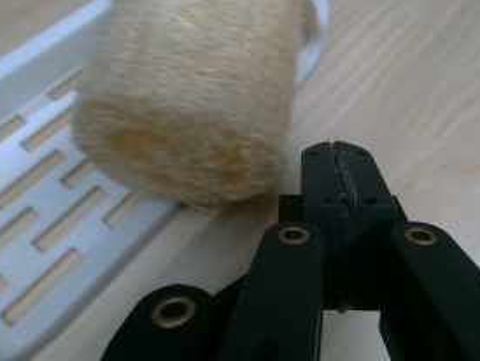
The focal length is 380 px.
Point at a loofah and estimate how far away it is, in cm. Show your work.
Location: (191, 72)
Endpoints: (99, 52), (293, 79)
Span in the image = √((293 - 99)² + (79 - 52)²) = 196 px
Actual span ≈ 4.2 cm
Distance = focal length × actual span / span in the image = 380 × 4.2 / 196 = 8.1 cm
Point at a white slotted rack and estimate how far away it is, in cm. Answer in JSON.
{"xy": [7, 230], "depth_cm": 10.3}
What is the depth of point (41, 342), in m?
0.09
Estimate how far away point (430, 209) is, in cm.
12.3
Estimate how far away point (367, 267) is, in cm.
7.7
